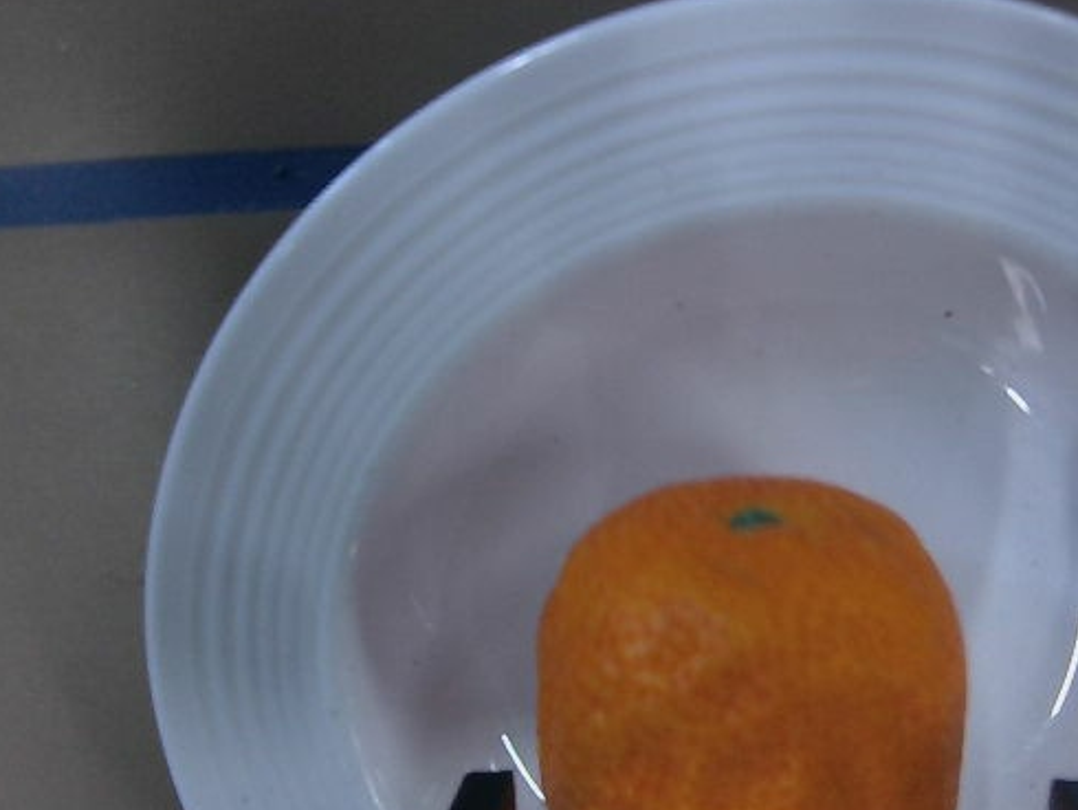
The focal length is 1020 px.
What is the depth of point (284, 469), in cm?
16.9
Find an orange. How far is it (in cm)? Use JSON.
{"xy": [751, 641], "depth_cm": 15.1}
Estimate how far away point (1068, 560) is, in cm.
20.4
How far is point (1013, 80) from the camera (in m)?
0.152
